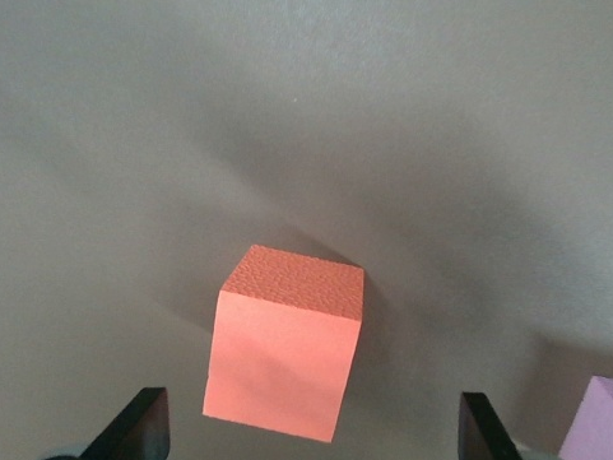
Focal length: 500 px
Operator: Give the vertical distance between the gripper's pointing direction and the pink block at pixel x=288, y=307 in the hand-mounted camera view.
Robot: 1.0 inches up.
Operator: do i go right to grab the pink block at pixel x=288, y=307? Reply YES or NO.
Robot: NO.
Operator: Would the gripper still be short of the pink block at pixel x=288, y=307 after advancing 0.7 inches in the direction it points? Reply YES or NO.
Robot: YES.
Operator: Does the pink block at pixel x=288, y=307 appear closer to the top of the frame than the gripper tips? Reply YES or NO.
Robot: YES.
